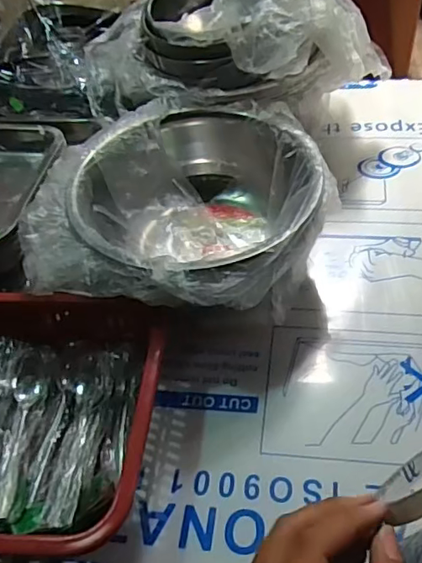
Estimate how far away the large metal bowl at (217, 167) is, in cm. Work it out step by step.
Edges: (69, 189), (325, 188)
Actual size: about 31.2 cm
Apparent size = sqrt((325 - 69)^2 + (189 - 188)^2) = 256 px
Focal length: about 530 px
Depth = focal length * actual size / apparent size = 530 * 31.2 / 256 = 64.6 cm
